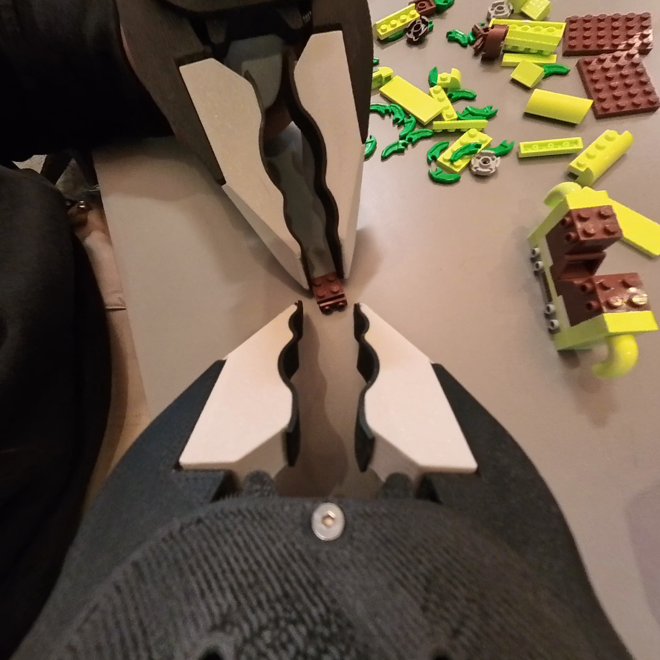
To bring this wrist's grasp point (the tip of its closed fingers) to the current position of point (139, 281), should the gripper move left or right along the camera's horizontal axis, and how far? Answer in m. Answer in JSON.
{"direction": "left", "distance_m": 0.128}

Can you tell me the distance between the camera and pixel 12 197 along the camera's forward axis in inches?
6.73

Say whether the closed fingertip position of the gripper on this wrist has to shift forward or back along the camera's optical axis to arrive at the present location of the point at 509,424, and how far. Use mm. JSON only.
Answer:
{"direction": "back", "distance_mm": 23}

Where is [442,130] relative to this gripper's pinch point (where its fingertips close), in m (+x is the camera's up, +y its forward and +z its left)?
(0.117, 0.030, -0.074)

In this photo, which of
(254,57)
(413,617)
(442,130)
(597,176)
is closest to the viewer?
(413,617)

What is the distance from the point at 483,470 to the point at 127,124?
310mm

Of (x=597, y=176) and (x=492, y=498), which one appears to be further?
(x=597, y=176)

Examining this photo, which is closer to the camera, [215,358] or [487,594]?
[487,594]

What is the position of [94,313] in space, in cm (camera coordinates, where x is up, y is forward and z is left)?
(1.1, 18.5, 15.8)

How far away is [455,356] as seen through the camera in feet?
0.467

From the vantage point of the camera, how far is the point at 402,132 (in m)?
0.184

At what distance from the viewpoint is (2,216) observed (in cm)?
16.5

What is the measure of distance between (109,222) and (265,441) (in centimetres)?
22.5

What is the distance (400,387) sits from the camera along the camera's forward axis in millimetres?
83

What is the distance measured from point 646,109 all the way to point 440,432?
239 mm

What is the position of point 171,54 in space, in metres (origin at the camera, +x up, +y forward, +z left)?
(0.102, 0.102, 0.058)

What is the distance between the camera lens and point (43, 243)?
165 millimetres

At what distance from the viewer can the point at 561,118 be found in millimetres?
168

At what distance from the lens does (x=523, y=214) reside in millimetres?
159

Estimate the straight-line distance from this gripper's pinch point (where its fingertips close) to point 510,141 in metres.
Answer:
0.154

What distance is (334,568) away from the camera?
0.145 ft

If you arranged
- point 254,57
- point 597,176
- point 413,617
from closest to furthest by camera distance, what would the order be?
point 413,617 → point 254,57 → point 597,176

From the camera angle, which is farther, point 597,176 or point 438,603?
point 597,176

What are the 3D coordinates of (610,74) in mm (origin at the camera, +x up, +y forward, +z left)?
(157, 170, -172)

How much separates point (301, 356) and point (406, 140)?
157mm

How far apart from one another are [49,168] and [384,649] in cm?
37.4

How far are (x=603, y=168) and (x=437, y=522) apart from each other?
0.208m
